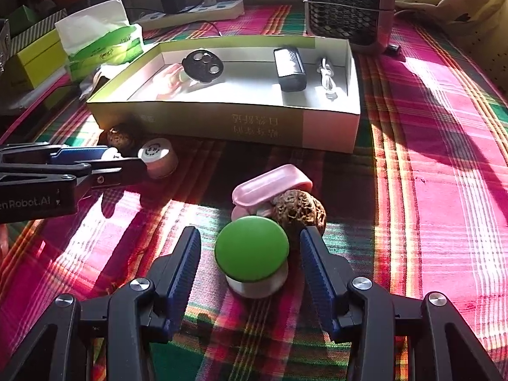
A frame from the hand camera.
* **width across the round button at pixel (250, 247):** 33mm
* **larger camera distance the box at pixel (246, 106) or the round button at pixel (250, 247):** the box
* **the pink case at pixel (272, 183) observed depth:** 145mm
